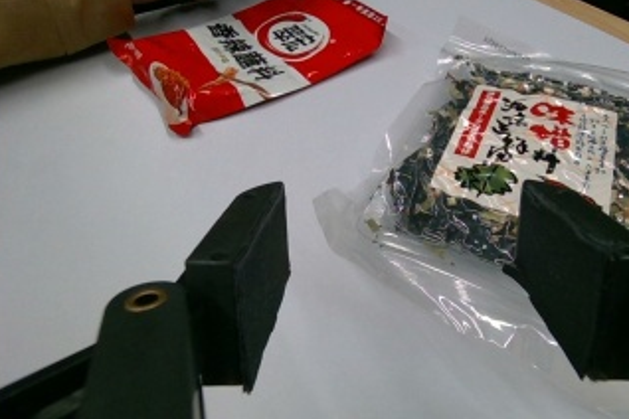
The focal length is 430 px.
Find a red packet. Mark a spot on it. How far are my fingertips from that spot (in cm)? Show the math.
Where the fingertips would meet: pixel (401, 207), depth ≈ 11.2 cm
Red packet: pixel (218, 68), depth ≈ 36.0 cm
Ahead = object depth − fingertip depth = 36.0 − 11.2 = 24.8 cm
Right of the fingertips ≈ -13.4 cm
Down from the fingertips ≈ -10.2 cm
Total distance = √(ahead² + right² + down²) = √(24.8² + (-13.4)² + (-10.2)²) = 30.0 cm
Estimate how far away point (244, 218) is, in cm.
8.2
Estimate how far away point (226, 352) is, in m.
0.07
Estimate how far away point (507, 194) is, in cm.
24.7
